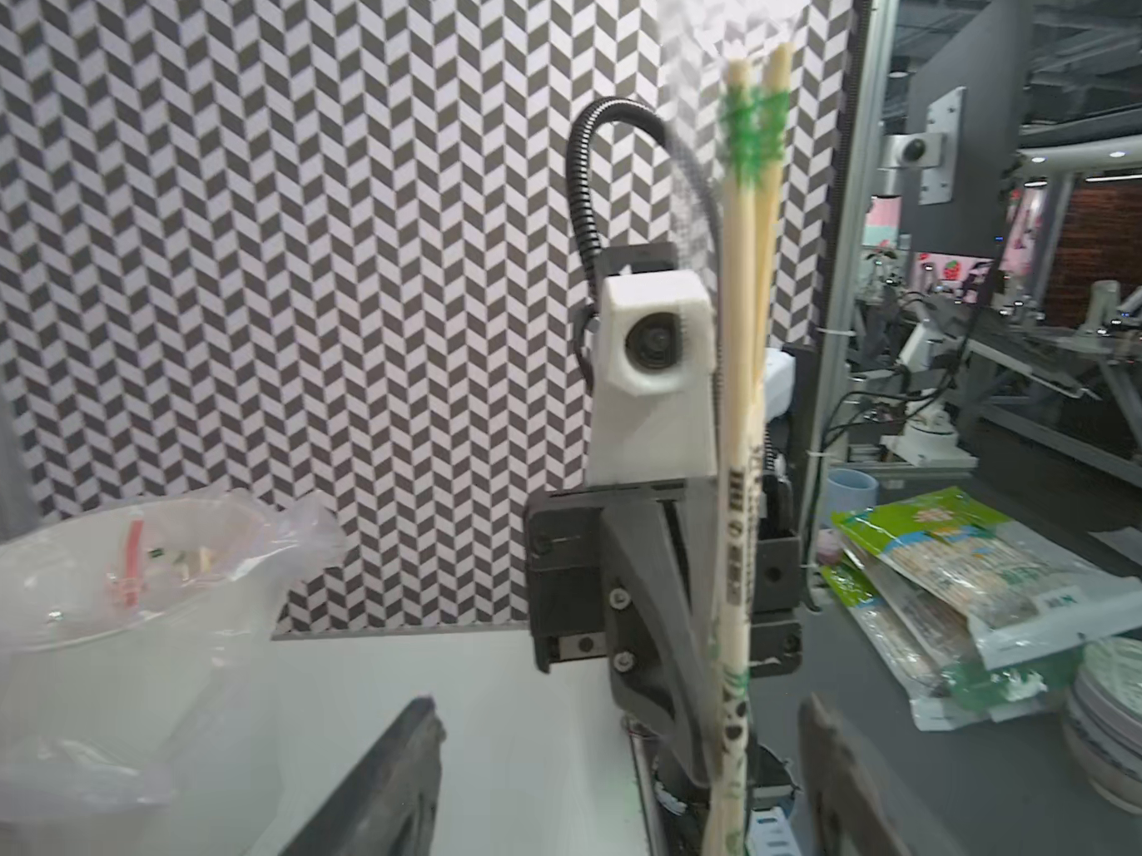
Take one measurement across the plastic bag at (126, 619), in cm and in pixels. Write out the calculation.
Physical size ≈ 22.1 cm
Edges: (94, 513), (177, 789)
Apparent size = √((177 − 94)² + (789 − 513)²) = 288 px
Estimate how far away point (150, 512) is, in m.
0.474
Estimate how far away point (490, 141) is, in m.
0.612
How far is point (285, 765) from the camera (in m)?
0.520
